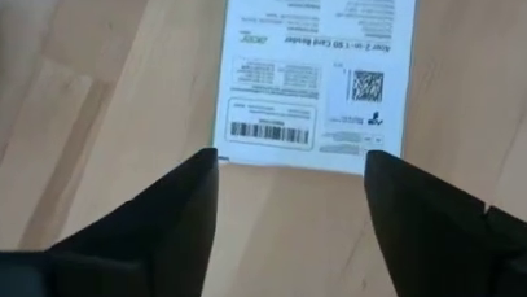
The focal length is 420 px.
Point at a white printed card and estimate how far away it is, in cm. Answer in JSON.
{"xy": [321, 40], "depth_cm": 18.8}
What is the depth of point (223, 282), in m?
0.206
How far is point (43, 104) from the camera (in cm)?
22.1
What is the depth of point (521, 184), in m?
0.189
